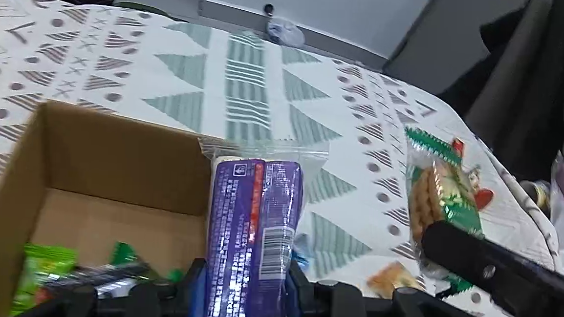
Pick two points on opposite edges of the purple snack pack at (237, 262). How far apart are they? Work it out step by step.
Actual size ~ 3.2 cm
Endpoints: (207, 259), (287, 267)
Size in the image = sqrt((287 - 207)**2 + (267 - 259)**2) = 80 px
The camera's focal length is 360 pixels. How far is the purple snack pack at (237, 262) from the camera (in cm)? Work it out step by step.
Depth = focal length * actual size / size in the image = 360 * 3.2 / 80 = 14.4 cm
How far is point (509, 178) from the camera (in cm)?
53.9
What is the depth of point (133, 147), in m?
0.266
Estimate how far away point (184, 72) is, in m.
0.464
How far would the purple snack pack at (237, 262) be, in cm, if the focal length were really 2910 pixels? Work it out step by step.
Depth = focal length * actual size / size in the image = 2910 * 3.2 / 80 = 116.4 cm
